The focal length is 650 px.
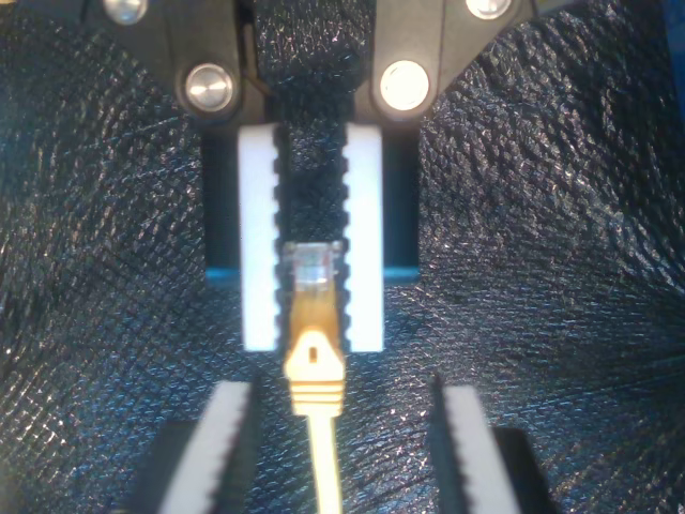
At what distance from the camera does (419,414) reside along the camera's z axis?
1.467ft

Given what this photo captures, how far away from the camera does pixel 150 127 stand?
464 mm

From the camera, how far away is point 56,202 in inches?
18.14

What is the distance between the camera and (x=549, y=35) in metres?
0.469

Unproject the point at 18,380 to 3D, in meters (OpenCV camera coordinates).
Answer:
(-0.229, 0.087, 0.454)

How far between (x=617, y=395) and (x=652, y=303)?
6.9cm

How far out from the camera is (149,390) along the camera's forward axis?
1.482ft

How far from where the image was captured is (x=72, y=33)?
0.468m

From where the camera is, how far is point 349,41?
1.538 feet

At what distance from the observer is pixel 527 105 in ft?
1.530

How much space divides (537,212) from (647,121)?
103 mm

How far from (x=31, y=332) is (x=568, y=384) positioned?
1.221 ft

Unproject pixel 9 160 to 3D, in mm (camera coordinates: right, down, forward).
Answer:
(-240, -67, 463)

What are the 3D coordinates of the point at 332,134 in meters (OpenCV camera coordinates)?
(-0.013, -0.086, 0.465)

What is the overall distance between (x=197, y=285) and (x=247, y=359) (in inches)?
2.47

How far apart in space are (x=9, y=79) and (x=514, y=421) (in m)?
0.427

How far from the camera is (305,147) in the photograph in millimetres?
464

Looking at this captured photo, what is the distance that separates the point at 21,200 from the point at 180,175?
0.366 feet
